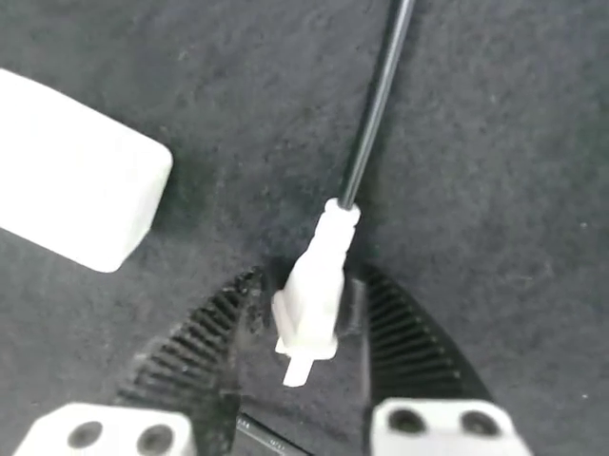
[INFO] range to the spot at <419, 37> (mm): 88
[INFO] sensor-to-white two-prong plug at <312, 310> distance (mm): 112
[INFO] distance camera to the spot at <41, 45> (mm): 95
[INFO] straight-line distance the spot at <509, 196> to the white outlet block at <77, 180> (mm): 102
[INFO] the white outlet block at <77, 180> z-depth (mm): 100
